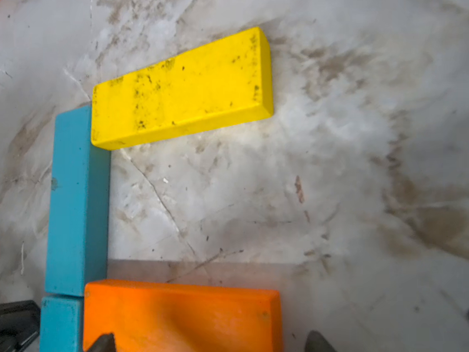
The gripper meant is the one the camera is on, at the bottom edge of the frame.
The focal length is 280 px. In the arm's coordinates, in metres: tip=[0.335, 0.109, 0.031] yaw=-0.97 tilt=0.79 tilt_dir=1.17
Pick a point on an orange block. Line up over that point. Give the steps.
Orange block: at (183, 330)
Spot straight below the gripper: (217, 346)
Error right in the picture ≈ -0.014 m
Error up in the picture ≈ 0.003 m
Picture right, in the arm's axes = (cos(yaw), sin(yaw)) = (cos(-0.97), sin(-0.97)) = (0.565, -0.825)
Picture up, in the arm's axes = (-sin(yaw), cos(yaw)) = (0.825, 0.565)
Move = error right * picture right + error up * picture up = -0.014 * (0.565, -0.825) + 0.003 * (0.825, 0.565) = (-0.005, 0.013) m
Target = tip + move = (0.335, 0.109) + (-0.005, 0.013) = (0.330, 0.122) m
Distance to move = sqrt((-0.005)^2 + 0.013^2) = 0.014 m
Lined up before moving (within 0.02 m)? 0.014 < 0.02, so yes
